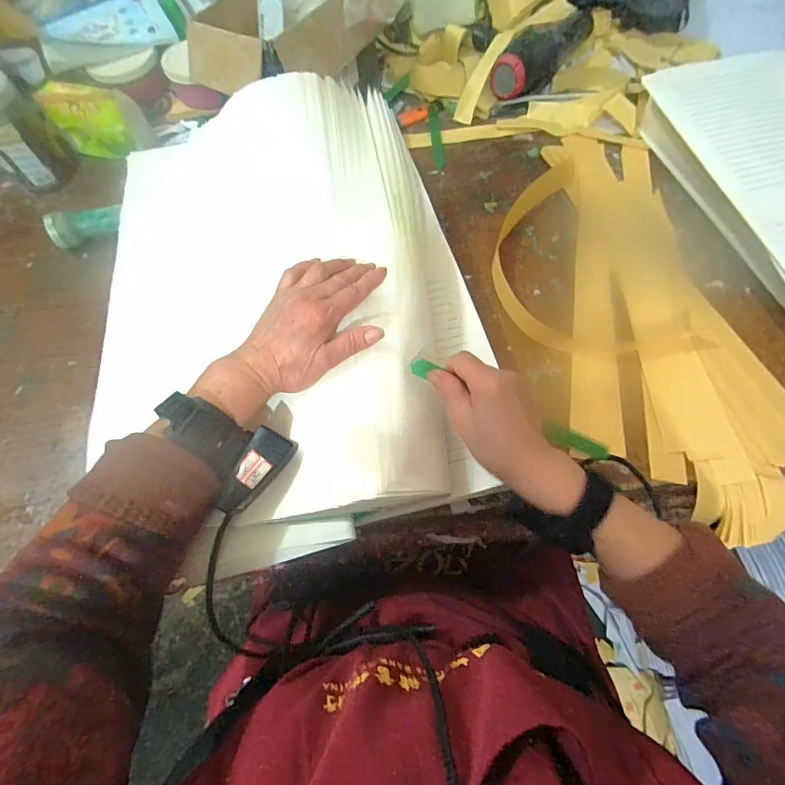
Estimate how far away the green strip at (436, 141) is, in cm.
66.0
